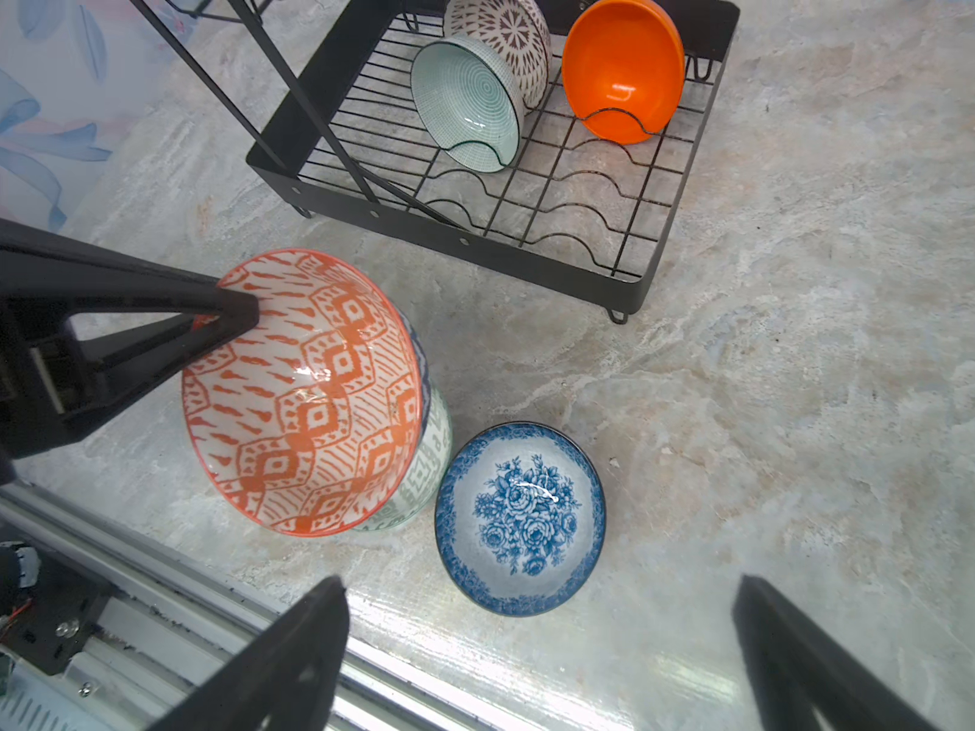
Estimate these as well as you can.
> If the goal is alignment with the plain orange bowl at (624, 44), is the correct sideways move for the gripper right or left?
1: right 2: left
1
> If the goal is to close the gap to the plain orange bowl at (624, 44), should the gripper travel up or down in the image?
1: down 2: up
2
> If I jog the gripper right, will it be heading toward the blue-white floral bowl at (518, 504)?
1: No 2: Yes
1
